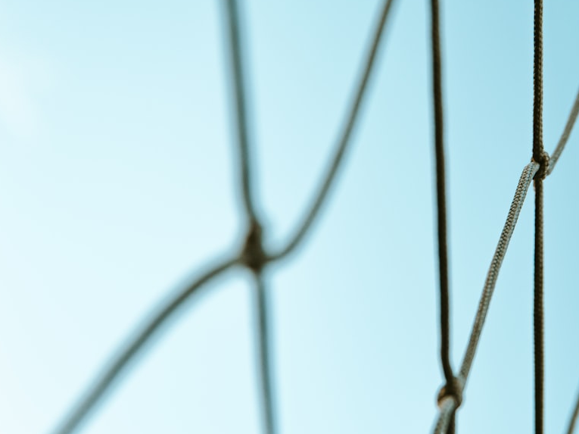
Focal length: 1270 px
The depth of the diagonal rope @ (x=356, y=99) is 12.4 in.
